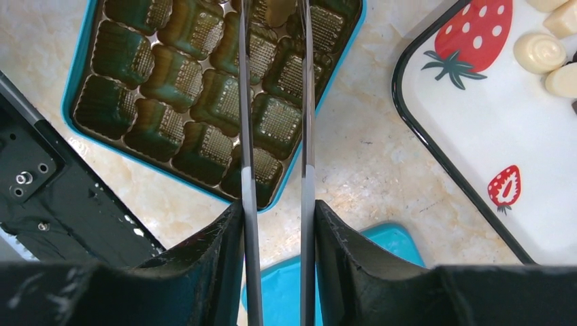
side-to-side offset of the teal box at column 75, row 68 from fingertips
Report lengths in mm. 157 mm to the left
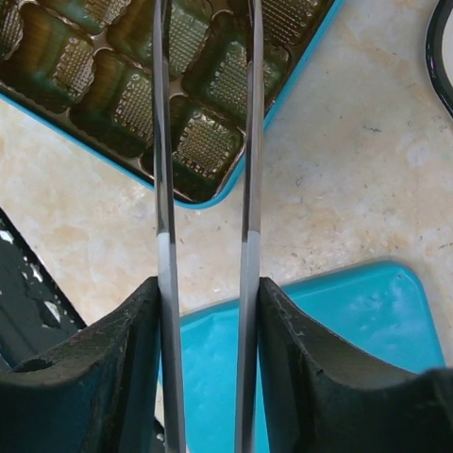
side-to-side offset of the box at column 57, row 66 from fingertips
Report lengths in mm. 92 mm to the left
